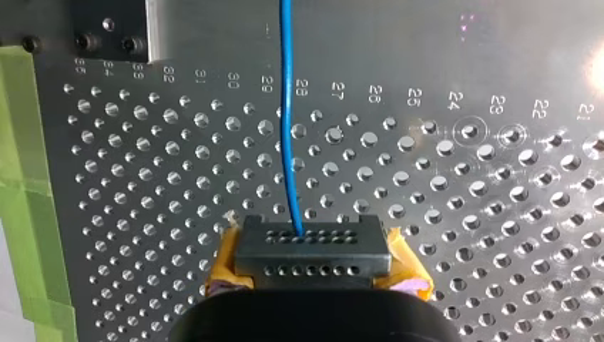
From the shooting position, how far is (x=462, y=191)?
9.12 inches

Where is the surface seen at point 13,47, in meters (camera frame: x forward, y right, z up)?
(0.266, -0.180, 0.084)

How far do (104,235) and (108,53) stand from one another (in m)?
0.127

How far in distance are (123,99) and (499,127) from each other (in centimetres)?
21.5

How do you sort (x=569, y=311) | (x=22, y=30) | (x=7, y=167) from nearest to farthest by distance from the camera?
(x=569, y=311) < (x=22, y=30) < (x=7, y=167)

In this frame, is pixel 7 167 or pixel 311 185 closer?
pixel 311 185

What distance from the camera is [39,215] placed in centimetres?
31.0

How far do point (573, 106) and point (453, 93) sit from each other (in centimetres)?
5.5

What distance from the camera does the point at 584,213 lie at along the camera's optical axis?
0.221m

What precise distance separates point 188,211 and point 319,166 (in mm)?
94

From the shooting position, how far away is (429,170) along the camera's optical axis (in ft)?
0.762

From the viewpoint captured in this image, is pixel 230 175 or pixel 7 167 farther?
pixel 7 167

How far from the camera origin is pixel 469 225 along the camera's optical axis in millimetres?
237

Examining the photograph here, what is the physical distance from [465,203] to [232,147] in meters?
0.136

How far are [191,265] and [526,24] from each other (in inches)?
9.45

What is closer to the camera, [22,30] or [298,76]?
[298,76]

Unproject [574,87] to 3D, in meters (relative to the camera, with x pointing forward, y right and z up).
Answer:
(0.203, 0.128, 0.045)

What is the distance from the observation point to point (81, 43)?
9.79 inches

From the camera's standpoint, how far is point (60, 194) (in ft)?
0.981

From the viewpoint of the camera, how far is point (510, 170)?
0.222 meters

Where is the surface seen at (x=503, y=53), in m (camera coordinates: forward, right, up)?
(0.205, 0.095, 0.062)

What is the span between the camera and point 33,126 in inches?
11.22

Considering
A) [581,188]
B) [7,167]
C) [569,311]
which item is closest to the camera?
[581,188]
